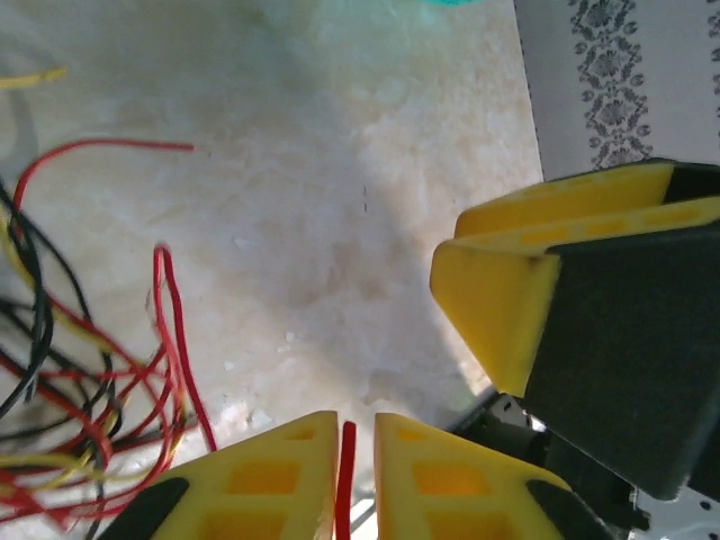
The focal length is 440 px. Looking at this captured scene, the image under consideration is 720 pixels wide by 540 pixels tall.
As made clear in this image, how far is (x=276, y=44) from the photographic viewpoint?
1.002 feet

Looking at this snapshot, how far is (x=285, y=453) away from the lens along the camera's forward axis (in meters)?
0.07

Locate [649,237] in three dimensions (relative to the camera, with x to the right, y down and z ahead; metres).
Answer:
(0.052, -0.006, 0.077)

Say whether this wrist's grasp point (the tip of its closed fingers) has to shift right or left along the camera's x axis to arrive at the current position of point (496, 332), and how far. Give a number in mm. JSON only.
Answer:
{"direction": "right", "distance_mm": 31}

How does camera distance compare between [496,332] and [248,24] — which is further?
[248,24]

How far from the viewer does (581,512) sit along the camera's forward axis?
0.06m

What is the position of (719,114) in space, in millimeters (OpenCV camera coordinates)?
(403, -175, 481)

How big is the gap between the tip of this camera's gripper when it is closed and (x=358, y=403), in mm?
259

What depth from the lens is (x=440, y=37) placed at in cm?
43.1

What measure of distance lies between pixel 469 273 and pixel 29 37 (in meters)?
0.24

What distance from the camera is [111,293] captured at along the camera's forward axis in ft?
0.76

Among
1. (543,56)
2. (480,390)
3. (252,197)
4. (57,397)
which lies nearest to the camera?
(57,397)

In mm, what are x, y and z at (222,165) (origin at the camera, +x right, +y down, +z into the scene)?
(-81, -67, 276)

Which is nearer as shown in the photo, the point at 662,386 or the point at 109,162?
the point at 662,386

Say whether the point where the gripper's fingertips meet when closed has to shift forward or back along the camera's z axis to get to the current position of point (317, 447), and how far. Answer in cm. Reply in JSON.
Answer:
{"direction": "back", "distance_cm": 2.0}

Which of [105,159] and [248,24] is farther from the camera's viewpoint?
[248,24]

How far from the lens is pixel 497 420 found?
0.44m

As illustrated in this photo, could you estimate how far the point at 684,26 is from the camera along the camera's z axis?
0.48 metres

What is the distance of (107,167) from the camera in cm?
23.3

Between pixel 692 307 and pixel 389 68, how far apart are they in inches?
14.12

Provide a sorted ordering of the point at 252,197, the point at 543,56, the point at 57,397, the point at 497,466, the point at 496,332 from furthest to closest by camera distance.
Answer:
the point at 543,56, the point at 252,197, the point at 57,397, the point at 496,332, the point at 497,466

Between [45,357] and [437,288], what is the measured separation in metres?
0.20

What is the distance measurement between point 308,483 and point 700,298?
0.233 feet

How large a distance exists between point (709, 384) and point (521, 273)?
37mm

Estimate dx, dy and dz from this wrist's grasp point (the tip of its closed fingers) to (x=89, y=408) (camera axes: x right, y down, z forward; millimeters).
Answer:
(-134, 34, 128)

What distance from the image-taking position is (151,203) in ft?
0.81
